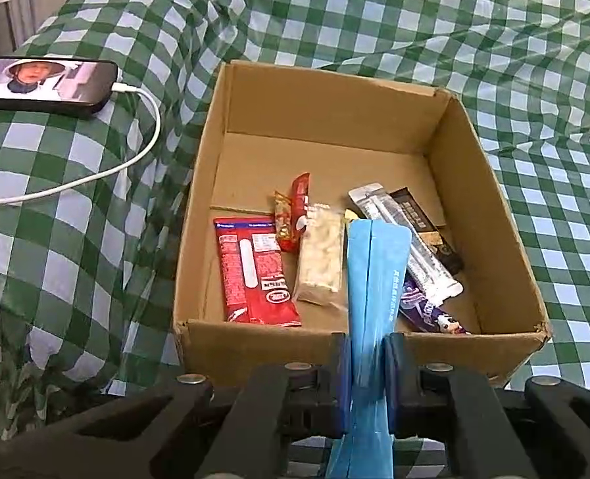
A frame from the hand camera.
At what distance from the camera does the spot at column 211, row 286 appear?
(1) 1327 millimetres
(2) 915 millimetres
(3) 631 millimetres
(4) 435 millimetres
(4)
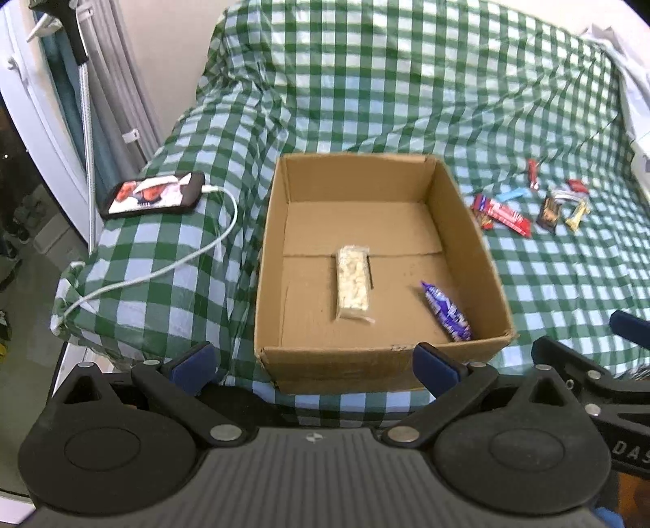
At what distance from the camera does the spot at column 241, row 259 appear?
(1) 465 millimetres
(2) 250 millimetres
(1)
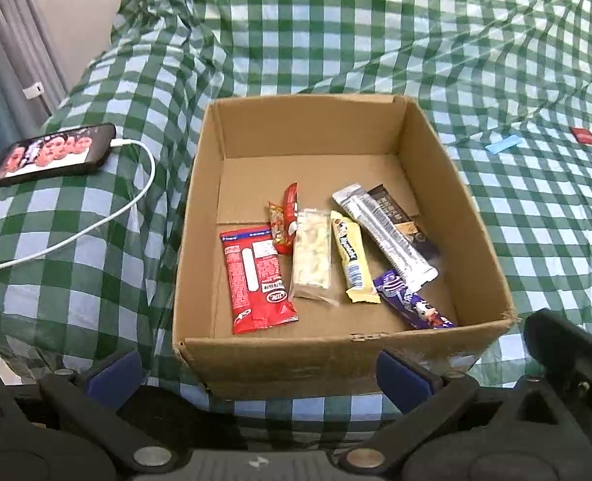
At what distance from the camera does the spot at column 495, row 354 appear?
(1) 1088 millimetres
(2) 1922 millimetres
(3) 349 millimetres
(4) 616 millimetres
(3)
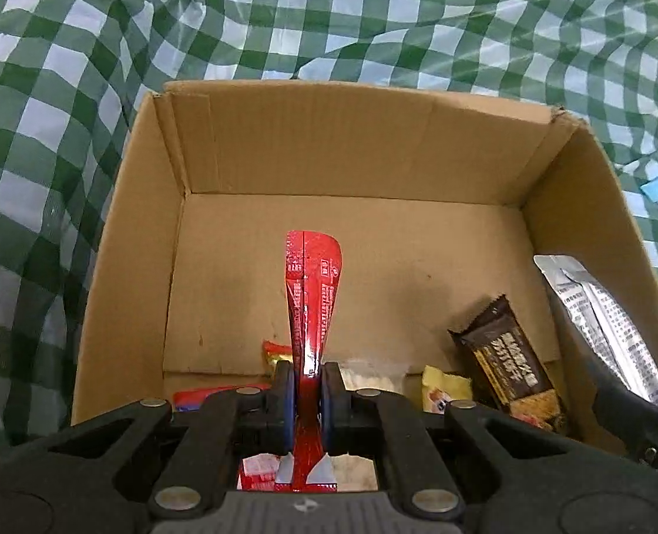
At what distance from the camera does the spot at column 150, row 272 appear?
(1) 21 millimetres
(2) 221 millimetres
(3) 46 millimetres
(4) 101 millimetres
(2)
